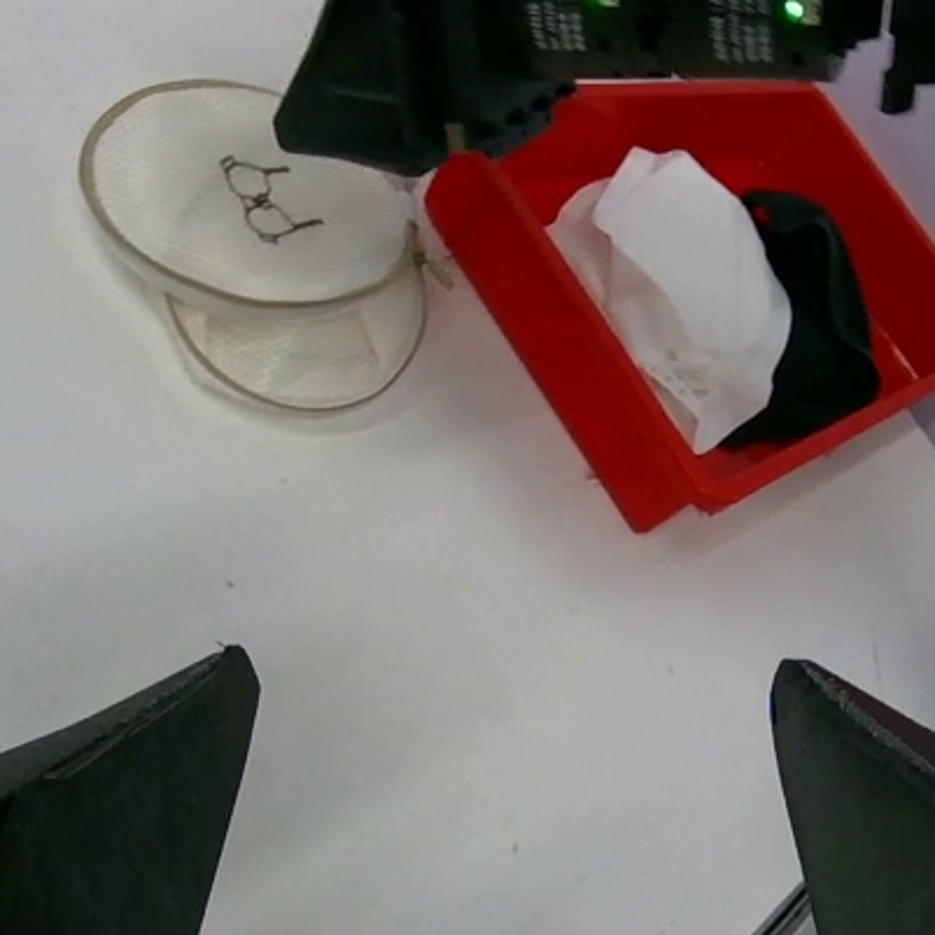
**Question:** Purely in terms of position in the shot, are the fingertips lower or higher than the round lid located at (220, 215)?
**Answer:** lower

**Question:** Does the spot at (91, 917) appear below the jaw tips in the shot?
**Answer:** yes

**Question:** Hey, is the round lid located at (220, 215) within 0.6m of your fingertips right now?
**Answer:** yes

